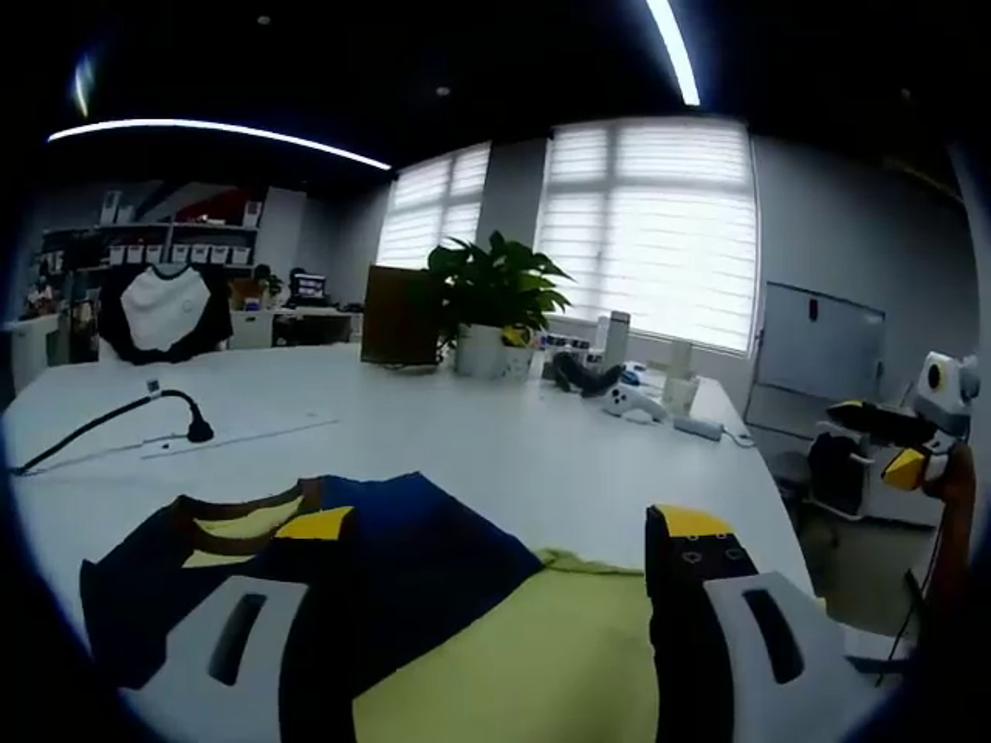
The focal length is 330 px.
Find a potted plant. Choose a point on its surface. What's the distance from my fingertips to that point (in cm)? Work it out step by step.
Where the fingertips would meet: pixel (500, 493), depth: about 12.4 cm
Potted plant: pixel (497, 290), depth: about 76.1 cm
Forward = object depth - fingertip depth = 76.1 - 12.4 = 63.7 cm
Right of the fingertips: about -1.9 cm
Down from the fingertips: about -23.5 cm
Total distance = sqrt(forward^2 + right^2 + down^2) = sqrt(63.7^2 + (-1.9)^2 + (-23.5)^2) = 67.9 cm
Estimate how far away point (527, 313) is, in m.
0.81
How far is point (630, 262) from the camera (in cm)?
213.1
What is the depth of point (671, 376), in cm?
82.4
